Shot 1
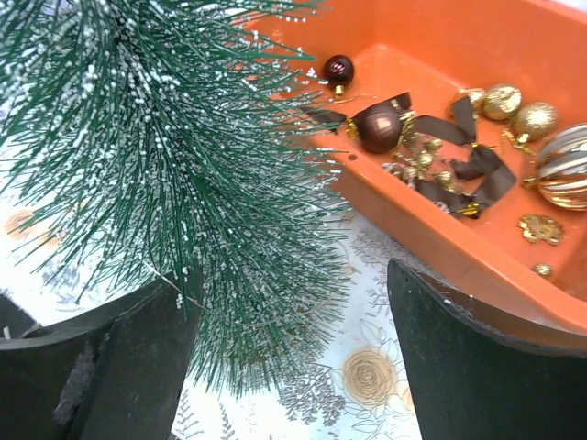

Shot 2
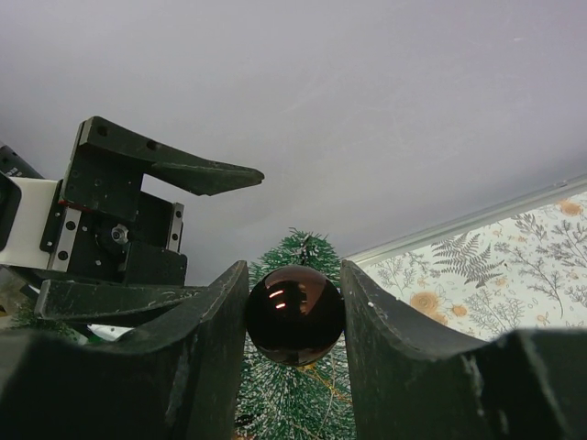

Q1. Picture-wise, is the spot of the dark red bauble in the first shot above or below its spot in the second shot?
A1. above

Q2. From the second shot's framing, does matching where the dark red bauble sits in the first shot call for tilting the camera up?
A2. no

